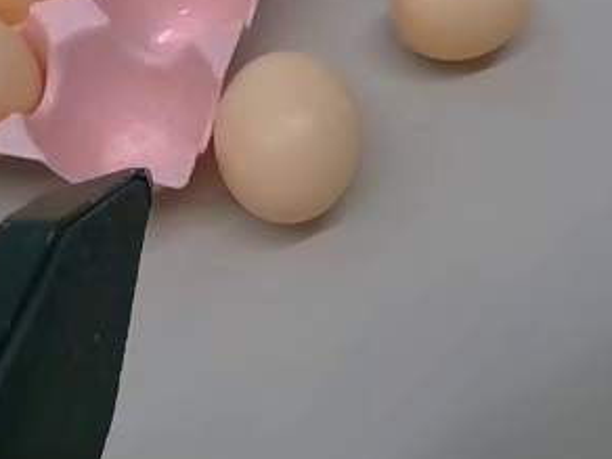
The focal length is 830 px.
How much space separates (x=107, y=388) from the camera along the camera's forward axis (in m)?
0.089

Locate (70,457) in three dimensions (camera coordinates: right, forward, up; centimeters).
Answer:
(-2.1, 7.8, -2.1)

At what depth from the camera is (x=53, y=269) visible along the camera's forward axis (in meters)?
0.074

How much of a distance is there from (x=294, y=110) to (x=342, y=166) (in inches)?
0.73

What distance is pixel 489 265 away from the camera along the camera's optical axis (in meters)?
0.213

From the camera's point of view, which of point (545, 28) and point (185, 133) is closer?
point (185, 133)

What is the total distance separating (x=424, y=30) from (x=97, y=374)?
0.588ft

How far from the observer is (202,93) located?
0.215 meters

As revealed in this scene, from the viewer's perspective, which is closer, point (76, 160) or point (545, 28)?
point (76, 160)

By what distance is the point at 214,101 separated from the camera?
8.37 inches

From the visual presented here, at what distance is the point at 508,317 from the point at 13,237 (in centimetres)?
15.0

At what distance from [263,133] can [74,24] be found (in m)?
0.061

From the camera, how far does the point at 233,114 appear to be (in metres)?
0.206

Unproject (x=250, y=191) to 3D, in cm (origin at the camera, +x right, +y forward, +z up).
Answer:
(-1.3, 20.4, 1.0)

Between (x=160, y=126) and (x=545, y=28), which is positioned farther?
(x=545, y=28)

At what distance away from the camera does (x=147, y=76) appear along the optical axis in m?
0.225

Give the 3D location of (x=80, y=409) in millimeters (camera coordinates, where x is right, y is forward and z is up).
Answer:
(-21, 80, -17)

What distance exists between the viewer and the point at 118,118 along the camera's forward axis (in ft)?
0.728

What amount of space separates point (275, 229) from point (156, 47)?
7.1 cm

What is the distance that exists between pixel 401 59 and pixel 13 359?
0.208 metres

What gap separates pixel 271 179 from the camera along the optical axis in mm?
201
